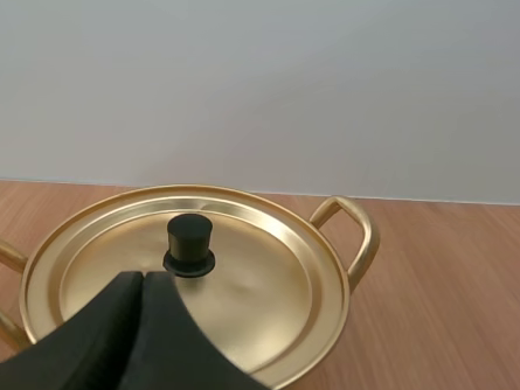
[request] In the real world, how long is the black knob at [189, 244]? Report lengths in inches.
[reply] around 1.3 inches
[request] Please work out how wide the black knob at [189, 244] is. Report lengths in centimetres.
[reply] around 2.0 centimetres
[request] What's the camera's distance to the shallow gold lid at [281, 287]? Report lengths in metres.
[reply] around 0.234 metres
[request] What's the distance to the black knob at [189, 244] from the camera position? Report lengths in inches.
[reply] around 8.8 inches
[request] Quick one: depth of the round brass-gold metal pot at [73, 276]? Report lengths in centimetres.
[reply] around 24.2 centimetres
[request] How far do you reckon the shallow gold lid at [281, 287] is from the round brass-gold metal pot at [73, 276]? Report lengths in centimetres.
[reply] around 11.0 centimetres
